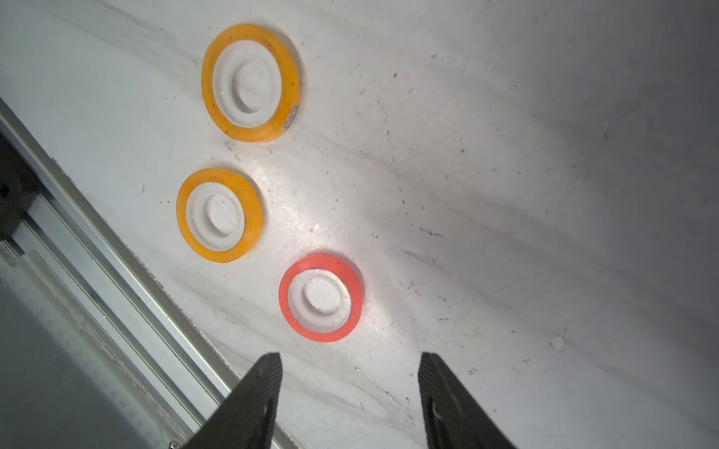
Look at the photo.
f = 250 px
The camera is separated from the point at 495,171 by 12.8 centimeters.
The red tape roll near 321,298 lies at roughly 15.9 centimeters from the camera.
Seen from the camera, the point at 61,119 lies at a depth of 16.7 centimeters.
